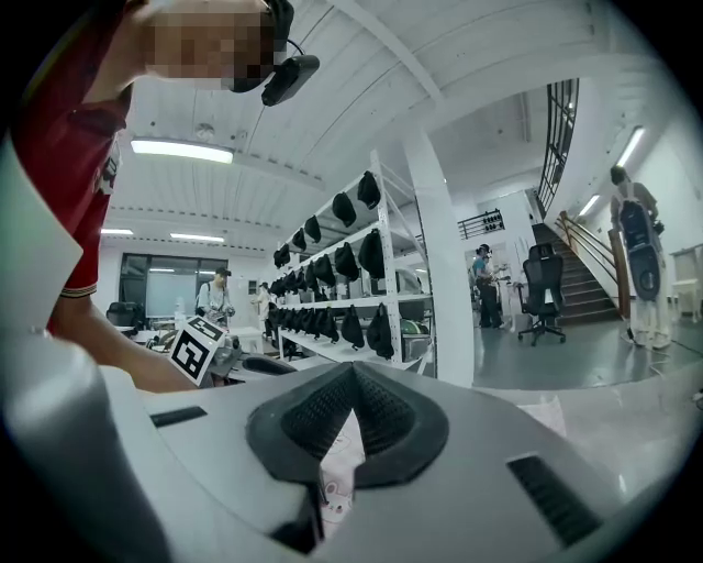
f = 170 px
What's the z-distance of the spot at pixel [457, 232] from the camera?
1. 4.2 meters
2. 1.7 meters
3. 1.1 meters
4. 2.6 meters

3

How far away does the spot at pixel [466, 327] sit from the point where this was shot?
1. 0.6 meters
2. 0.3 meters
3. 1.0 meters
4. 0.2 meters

3

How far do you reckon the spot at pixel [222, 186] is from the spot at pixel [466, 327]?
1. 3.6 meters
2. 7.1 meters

1

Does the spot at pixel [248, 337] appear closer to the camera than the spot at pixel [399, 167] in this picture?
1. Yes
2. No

1

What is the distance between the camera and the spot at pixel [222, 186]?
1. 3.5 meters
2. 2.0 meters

2

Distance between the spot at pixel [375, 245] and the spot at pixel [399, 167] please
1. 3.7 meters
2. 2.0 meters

2

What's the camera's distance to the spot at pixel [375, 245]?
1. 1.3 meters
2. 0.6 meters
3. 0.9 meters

3

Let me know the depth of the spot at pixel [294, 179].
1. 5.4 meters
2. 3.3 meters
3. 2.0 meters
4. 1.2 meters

3

